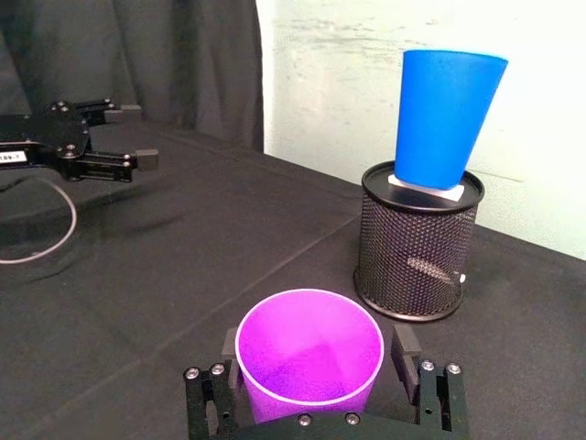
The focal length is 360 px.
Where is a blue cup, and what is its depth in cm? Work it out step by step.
Location: (449, 87)
Edge pixels: (444, 189), (456, 51)
Apparent size = √((456 - 444)² + (189 - 51)²) = 139 px
Actual size ≈ 8.3 cm
Distance from the camera = focal length · actual size / apparent size = 360 · 8.3 / 139 = 21.5 cm
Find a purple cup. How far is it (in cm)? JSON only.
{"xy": [309, 347], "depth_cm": 17.2}
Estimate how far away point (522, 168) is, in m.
0.610
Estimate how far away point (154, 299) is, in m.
0.294
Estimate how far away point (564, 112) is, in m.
0.543
